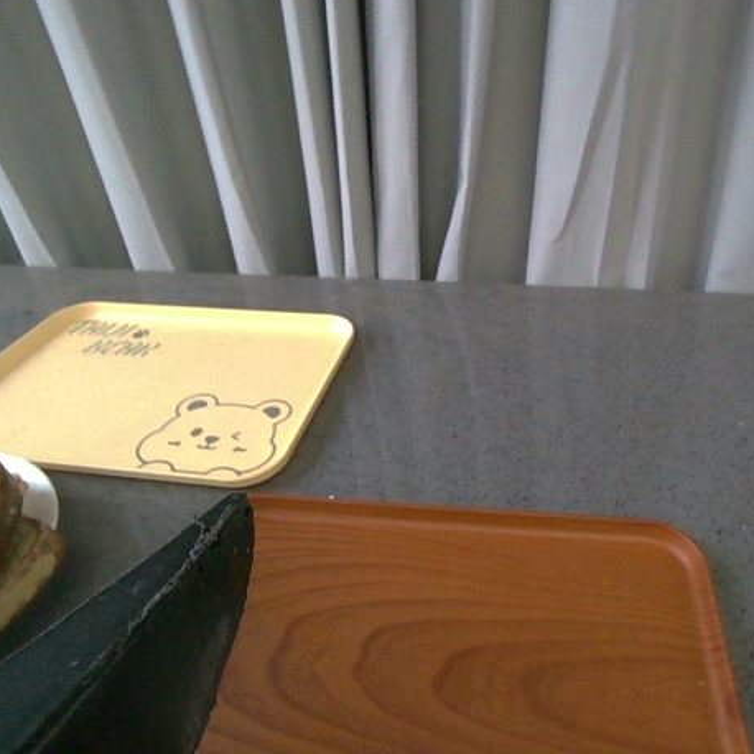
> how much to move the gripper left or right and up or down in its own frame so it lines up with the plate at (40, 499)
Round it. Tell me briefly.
Move 27 cm to the left and 20 cm down.
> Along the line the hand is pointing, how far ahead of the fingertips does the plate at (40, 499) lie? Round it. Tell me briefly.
Still 23 cm.
